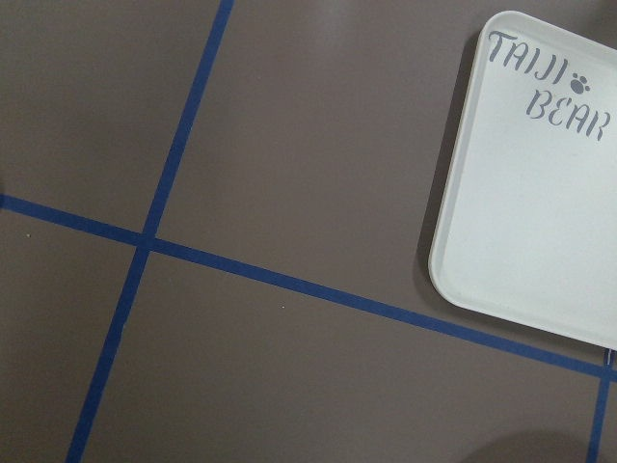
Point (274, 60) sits 36.8 centimetres from the camera.
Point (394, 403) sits 35.1 centimetres from the camera.
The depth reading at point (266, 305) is 34.4 centimetres.
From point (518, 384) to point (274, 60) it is 33.4 centimetres.
